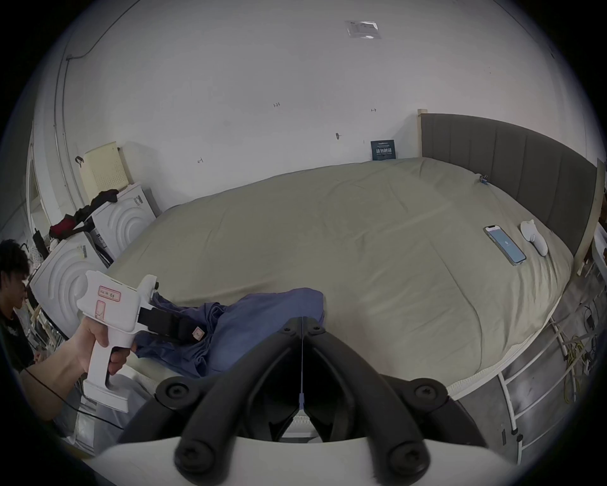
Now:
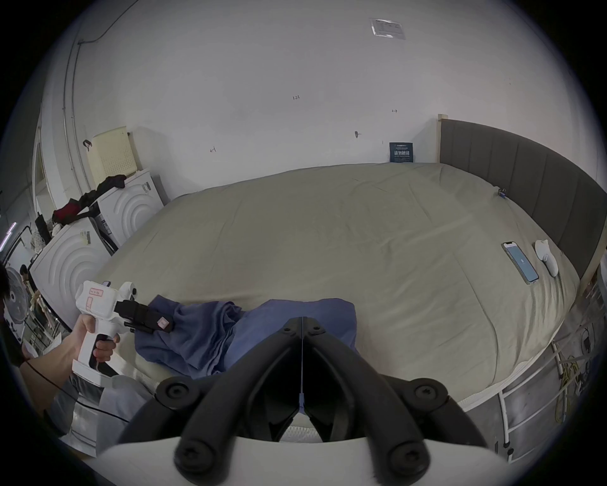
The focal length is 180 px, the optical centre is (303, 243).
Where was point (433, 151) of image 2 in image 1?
[415, 146]
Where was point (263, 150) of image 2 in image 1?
[248, 158]
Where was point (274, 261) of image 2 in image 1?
[255, 260]
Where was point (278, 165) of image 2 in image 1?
[264, 171]
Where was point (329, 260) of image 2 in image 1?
[305, 256]
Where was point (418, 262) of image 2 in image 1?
[392, 252]
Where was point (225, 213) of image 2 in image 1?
[213, 221]
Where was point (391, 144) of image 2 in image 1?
[372, 143]
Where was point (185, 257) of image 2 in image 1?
[176, 263]
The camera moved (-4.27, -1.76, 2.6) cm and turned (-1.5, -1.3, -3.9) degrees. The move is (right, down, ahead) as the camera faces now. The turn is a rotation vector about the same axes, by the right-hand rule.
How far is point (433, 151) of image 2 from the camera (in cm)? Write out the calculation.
Same point in image 1: (415, 146)
Lens distortion: too large to triangulate
Depth: about 95.1 cm
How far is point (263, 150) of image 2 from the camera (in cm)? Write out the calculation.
Same point in image 1: (248, 158)
Lens distortion: too large to triangulate
Depth: about 106.9 cm
